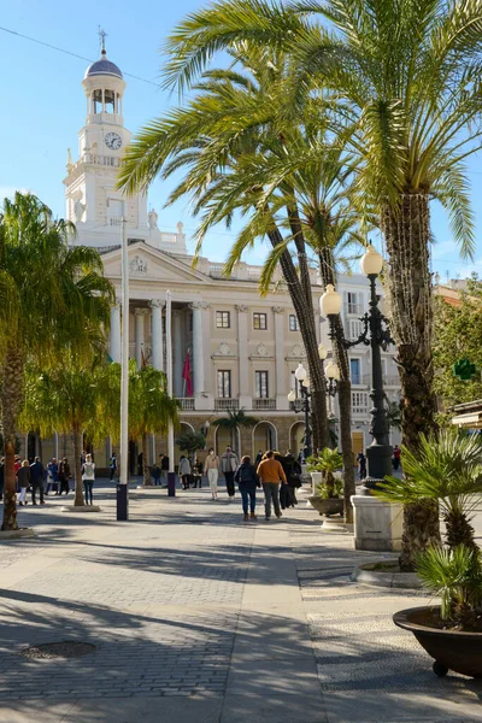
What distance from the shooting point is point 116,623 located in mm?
8352

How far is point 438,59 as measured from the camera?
10578 mm

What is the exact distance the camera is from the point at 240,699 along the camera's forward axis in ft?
18.8

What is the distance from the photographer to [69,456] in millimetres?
58031

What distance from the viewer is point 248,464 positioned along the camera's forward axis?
20.3 m

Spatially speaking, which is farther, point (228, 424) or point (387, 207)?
point (228, 424)

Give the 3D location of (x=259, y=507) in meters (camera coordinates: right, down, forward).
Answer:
(0.54, 4.24, 24.94)

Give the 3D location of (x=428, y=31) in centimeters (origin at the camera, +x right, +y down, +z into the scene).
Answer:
(234, -412, 1077)

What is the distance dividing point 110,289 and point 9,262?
3952 mm

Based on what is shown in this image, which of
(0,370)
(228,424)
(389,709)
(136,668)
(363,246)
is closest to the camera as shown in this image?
(389,709)

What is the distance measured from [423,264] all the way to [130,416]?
26990mm

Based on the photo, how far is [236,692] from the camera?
19.3 ft

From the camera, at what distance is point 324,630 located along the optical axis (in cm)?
780

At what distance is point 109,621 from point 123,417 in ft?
44.4

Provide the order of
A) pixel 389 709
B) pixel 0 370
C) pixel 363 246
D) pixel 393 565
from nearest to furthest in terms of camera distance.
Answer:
1. pixel 389 709
2. pixel 393 565
3. pixel 0 370
4. pixel 363 246

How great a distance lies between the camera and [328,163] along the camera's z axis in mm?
11977

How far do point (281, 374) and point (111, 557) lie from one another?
171ft

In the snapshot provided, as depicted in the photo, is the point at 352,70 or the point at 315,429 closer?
the point at 352,70

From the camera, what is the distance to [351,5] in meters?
10.8

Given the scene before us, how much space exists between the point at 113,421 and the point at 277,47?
703 inches

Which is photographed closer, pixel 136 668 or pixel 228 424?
pixel 136 668

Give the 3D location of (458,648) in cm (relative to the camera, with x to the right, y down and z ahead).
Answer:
(142, 188, 564)

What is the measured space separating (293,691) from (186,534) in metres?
11.7
